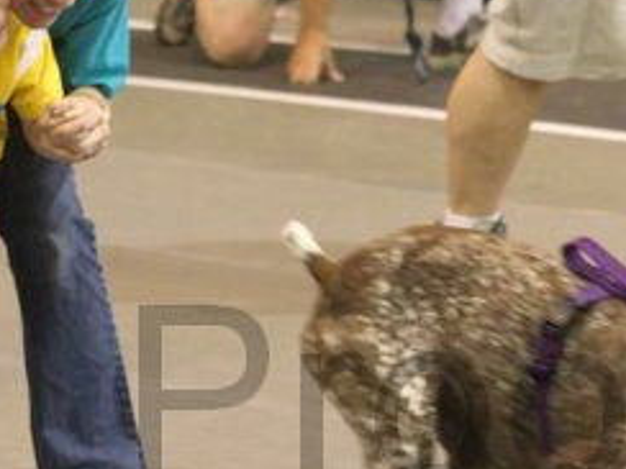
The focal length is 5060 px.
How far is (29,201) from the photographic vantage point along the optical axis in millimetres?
7365

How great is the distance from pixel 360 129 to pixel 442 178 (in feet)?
4.60

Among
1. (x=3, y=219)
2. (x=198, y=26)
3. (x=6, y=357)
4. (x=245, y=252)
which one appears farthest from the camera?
(x=198, y=26)

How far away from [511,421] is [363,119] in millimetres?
8956

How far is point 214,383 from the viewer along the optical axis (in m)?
9.76

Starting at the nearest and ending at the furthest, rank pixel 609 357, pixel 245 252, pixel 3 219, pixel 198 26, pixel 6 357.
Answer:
pixel 609 357, pixel 3 219, pixel 6 357, pixel 245 252, pixel 198 26

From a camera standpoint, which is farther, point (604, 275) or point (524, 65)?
point (524, 65)

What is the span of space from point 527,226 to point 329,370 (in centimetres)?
613

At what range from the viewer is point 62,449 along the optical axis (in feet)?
24.9

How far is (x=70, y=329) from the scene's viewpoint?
7.53 meters

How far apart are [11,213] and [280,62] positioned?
9852 mm

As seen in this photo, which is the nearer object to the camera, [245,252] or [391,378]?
[391,378]

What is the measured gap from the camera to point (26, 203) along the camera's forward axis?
290 inches

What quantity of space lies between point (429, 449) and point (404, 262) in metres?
0.24

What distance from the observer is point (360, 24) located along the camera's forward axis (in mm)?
18952

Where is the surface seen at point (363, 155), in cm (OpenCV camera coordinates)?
(14, -22, 1415)

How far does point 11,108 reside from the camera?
7.15 m

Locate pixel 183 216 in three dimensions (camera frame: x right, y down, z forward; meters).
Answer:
(-0.32, -0.04, 12.62)

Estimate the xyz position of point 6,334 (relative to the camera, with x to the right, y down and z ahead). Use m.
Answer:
(-0.62, 0.20, 10.33)

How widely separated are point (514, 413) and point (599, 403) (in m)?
0.19

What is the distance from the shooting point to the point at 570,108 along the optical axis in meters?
15.6

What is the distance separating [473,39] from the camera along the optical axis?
1727cm

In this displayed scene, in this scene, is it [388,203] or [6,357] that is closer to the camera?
[6,357]
